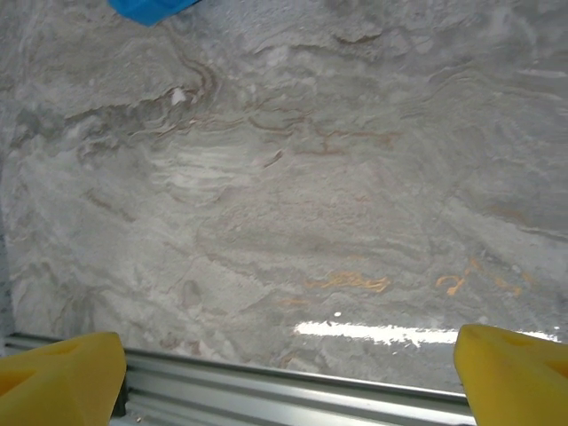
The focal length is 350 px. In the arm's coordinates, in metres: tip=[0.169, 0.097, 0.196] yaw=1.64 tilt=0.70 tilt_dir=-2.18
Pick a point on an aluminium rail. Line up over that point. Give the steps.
Aluminium rail: at (172, 390)
Going straight down, the gripper lands at: (429, 254)
Gap right in the image ≈ -0.294 m
Gap up in the image ≈ -0.186 m
Image right, in the arm's axes = (cos(yaw), sin(yaw)) = (cos(1.64), sin(1.64)) = (-0.069, 0.998)
Image up, in the arm's axes = (-sin(yaw), cos(yaw)) = (-0.998, -0.069)
Move = gap right * image right + gap up * image up = -0.294 * (-0.069, 0.998) + (-0.186) * (-0.998, -0.069) = (0.206, -0.281) m
Target = tip + move = (0.169, 0.097) + (0.206, -0.281) = (0.375, -0.184) m
Length of the move = sqrt(0.206^2 + (-0.281)^2) = 0.348 m
Lined up already (within 0.02 m)? 0.348 >= 0.02, so no
